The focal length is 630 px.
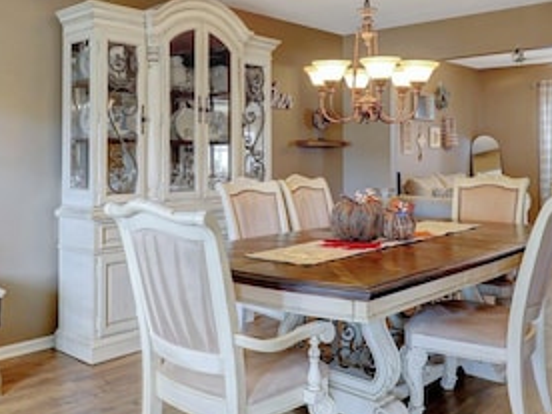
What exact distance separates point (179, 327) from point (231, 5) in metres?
3.24

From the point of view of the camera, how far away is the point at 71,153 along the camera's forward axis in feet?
11.9

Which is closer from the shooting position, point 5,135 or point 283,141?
point 5,135

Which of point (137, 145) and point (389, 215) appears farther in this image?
point (137, 145)

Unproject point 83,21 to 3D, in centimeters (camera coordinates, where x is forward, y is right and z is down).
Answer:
(344, -111, -107)

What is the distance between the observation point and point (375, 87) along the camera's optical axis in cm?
328

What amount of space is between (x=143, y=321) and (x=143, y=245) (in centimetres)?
32

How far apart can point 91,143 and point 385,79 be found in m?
1.65

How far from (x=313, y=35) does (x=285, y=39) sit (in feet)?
1.30

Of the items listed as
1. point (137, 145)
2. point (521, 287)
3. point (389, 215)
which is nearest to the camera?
point (521, 287)

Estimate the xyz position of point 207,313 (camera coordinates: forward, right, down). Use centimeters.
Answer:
(193, -22, 32)

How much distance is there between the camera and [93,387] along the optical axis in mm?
3146

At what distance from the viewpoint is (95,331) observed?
3.48m

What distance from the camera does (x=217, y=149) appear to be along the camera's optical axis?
4201 mm

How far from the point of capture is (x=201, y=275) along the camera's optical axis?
74.4 inches

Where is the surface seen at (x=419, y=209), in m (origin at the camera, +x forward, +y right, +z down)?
(5.11, 1.12, 0.00)

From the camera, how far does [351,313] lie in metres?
2.02

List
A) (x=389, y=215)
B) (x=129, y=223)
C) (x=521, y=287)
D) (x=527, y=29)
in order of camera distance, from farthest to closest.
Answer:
1. (x=527, y=29)
2. (x=389, y=215)
3. (x=521, y=287)
4. (x=129, y=223)

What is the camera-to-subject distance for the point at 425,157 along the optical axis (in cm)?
721

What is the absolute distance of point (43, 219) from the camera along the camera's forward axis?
3.62 m

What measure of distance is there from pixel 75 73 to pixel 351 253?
2014 mm

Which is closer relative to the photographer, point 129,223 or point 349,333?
point 129,223

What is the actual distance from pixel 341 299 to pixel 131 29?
2.29m
